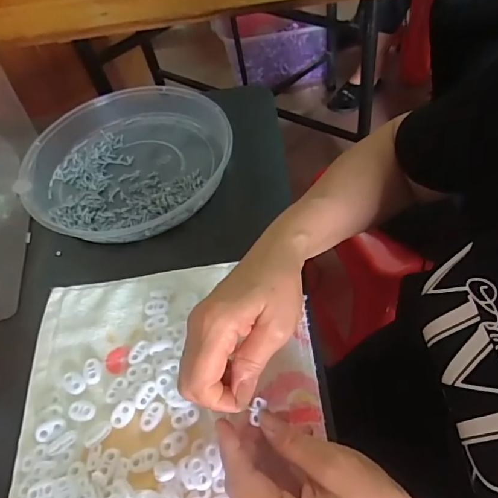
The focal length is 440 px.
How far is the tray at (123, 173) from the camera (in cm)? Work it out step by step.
Edges: (23, 207), (230, 123)
Physical size ≈ 26.1 cm
Size in pixels = √((230 - 23)² + (207 - 123)²) = 223 px
Depth = focal length · physical size / size in pixels = 440 · 26.1 / 223 = 51.5 cm
